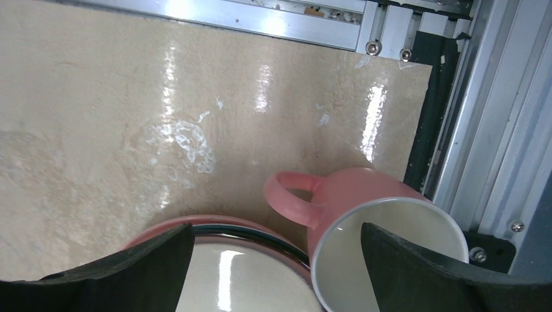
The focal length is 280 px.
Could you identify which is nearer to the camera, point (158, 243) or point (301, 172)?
point (158, 243)

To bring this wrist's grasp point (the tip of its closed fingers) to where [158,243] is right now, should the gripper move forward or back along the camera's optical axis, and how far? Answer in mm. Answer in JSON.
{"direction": "back", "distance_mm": 39}

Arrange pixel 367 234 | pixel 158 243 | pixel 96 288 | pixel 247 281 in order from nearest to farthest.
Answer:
pixel 96 288
pixel 158 243
pixel 367 234
pixel 247 281

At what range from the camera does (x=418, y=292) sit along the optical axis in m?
0.088

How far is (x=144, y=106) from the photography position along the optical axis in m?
0.234

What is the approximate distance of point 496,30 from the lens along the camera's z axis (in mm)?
217

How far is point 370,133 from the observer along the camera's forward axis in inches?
9.34

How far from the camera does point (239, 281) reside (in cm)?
20.8

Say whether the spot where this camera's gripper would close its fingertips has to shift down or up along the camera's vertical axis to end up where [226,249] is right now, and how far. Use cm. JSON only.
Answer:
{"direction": "down", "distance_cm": 2.7}

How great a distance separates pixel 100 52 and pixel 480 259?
371mm

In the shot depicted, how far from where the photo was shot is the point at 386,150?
240mm

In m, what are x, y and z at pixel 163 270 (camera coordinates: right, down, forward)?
(-0.044, 0.042, 0.106)

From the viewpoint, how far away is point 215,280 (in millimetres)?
207

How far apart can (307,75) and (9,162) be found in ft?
0.885

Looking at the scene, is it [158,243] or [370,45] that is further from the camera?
[370,45]

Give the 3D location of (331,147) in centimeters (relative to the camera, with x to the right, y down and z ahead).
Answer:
(4.2, -1.0, 24.0)

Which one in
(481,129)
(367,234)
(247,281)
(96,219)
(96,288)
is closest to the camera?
(96,288)

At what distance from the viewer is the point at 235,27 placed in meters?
0.233

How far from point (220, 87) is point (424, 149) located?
0.180 meters

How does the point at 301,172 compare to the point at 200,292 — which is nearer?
the point at 200,292

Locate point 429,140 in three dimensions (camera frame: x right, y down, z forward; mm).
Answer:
(127, -16, 241)

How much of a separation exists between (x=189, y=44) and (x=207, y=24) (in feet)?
0.078

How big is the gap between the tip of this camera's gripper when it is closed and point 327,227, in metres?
0.026

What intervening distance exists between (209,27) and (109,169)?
15.0 cm

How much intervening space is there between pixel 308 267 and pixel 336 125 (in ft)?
0.374

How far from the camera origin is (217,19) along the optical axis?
0.751 feet

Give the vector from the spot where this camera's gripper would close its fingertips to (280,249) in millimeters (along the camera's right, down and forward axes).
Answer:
(2, 27, 53)
